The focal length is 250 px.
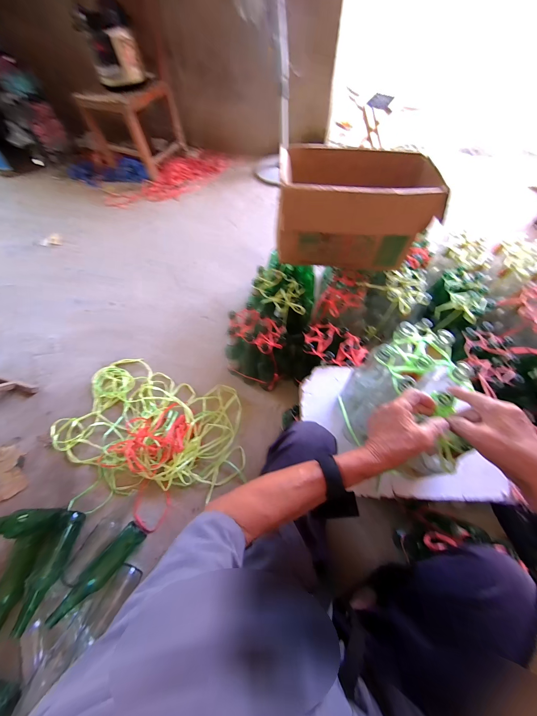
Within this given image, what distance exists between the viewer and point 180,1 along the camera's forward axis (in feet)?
4.147

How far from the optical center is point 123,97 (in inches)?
57.97

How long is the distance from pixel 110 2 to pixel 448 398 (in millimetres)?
2245

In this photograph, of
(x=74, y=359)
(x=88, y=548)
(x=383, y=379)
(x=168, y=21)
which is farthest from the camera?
(x=168, y=21)

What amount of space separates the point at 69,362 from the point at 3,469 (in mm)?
418

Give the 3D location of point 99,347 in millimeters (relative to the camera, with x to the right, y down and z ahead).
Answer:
(-730, -45, 1088)

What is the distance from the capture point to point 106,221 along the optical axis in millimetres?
1535

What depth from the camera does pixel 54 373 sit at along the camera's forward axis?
1.044 m

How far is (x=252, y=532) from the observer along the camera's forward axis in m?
0.306

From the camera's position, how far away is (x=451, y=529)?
588 mm

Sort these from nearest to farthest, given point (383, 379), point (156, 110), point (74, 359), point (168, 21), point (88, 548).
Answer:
point (383, 379) < point (88, 548) < point (74, 359) < point (168, 21) < point (156, 110)

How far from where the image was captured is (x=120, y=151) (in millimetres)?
1719

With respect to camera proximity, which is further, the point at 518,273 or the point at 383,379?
the point at 518,273

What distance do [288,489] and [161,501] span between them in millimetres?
687

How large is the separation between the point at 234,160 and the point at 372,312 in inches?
61.34

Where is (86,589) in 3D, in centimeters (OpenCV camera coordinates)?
(-46.9, 59.5, 64.8)

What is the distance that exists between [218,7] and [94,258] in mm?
1405

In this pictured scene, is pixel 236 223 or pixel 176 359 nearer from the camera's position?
pixel 176 359

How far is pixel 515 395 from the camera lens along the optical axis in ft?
2.541

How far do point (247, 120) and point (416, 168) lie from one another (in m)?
1.380

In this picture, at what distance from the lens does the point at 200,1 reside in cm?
126.1

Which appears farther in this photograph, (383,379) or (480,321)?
(480,321)

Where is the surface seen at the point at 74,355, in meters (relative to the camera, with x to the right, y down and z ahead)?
(-0.821, -0.009, 1.067)
